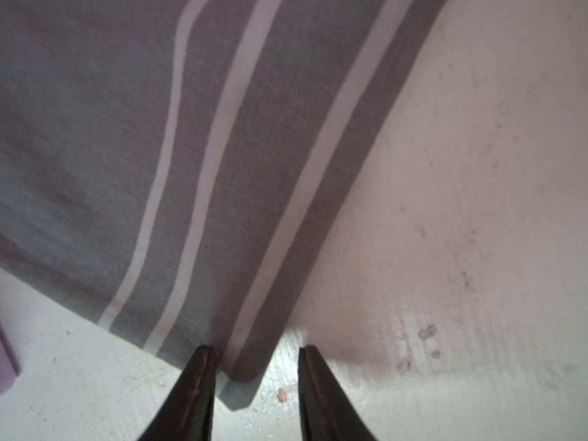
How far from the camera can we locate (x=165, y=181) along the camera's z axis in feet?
0.268

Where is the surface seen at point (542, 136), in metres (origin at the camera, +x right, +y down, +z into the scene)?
(0.073, -0.023, 0.084)

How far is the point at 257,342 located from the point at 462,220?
0.086 m

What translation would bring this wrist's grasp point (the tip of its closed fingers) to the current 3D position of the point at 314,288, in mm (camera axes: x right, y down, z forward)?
(19, -26, 5)

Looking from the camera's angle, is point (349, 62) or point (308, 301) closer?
point (349, 62)

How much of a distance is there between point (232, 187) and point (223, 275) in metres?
0.034

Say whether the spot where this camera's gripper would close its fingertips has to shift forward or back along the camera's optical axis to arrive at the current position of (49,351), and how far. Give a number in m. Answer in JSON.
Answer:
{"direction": "forward", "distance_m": 0.026}

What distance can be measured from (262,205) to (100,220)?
62 millimetres

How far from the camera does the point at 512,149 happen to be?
0.086m

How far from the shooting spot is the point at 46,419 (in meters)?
0.128

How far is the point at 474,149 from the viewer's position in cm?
8.7

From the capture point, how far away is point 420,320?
0.096 metres

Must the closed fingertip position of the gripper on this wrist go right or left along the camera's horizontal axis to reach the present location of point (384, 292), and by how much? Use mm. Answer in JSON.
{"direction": "right", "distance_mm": 45}

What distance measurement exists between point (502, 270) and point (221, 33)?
4.43 inches

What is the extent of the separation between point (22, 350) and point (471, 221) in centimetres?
22.7

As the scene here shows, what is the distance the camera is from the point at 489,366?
0.096 metres

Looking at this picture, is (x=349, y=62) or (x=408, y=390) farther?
(x=408, y=390)

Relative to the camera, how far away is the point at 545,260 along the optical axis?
3.51 inches

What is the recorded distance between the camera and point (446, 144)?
0.287 ft

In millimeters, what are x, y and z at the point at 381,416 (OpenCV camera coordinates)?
(34, 73, 103)

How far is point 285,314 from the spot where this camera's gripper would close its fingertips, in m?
0.018

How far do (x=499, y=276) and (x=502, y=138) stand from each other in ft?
0.136

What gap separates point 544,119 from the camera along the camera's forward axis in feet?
0.275

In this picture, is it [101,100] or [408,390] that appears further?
[408,390]

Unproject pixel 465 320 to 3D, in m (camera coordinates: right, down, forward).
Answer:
(0.059, 0.032, 0.095)
